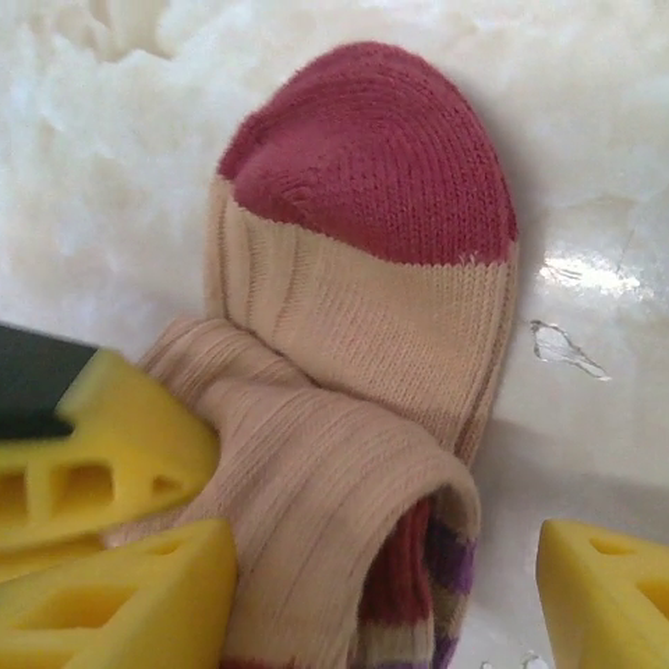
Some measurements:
**Say how far the tool tip is from the tan sock seen at (356,321). No need to be exact. Reply in plain English.**
Measured from the fingertips, the tan sock seen at (356,321) is 5 centimetres away.

